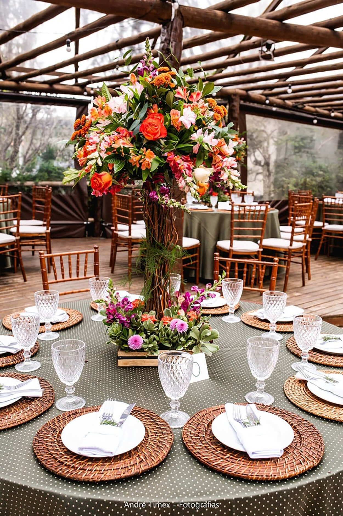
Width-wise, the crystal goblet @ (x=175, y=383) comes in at 0.07 m.
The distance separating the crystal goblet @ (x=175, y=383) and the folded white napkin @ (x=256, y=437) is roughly 0.24 m.
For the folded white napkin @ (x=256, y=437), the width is 0.08 m.
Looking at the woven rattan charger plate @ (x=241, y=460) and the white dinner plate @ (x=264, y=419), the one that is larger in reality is the woven rattan charger plate.
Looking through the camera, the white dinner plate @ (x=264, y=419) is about 1.82 m away.
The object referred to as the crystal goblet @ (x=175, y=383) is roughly 0.20 m long.
